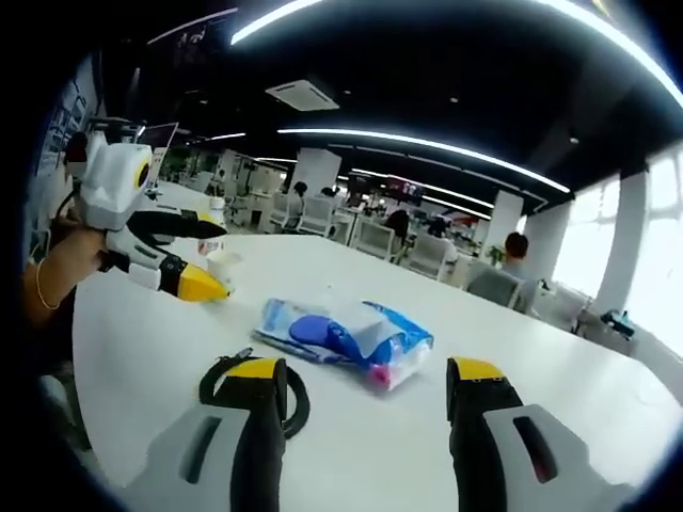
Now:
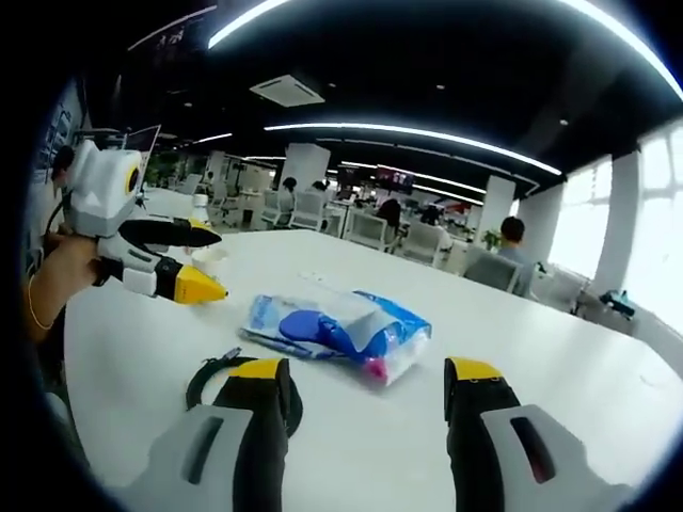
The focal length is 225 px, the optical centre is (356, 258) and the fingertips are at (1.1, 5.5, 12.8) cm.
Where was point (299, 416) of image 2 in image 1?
[305, 417]
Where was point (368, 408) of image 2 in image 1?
[373, 412]
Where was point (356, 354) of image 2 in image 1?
[362, 360]
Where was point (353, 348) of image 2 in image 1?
[360, 354]
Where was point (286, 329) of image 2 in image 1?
[296, 332]
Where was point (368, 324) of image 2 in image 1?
[375, 333]
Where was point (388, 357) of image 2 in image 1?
[393, 364]
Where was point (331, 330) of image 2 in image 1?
[339, 336]
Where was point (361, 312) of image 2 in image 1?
[368, 321]
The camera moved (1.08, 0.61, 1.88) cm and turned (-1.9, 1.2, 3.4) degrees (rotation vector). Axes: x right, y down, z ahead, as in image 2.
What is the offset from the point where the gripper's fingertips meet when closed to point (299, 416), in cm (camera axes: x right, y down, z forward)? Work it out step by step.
Same point in image 1: (305, 417)
Lens distortion: too large to triangulate
Estimated depth ≈ 18.0 cm
Right of the camera ≈ -5.8 cm
Down from the camera ≈ 15.9 cm
From the fingertips = (right, down, depth) - fingertips = (-5.8, 15.9, 18.0) - (1.1, 5.5, 12.8) = (-6.9, 10.4, 5.2) cm
Between the fingers? no
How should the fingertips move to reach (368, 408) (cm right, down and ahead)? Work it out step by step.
Same point in image 1: (373, 412)
Lens distortion: too large to triangulate
Estimated depth ≈ 21.8 cm
Right of the camera ≈ 1.4 cm
Down from the camera ≈ 17.3 cm
From the fingertips = (right, down, depth) - fingertips = (1.4, 17.3, 21.8) - (1.1, 5.5, 12.8) = (0.3, 11.8, 9.0) cm
Between the fingers? no
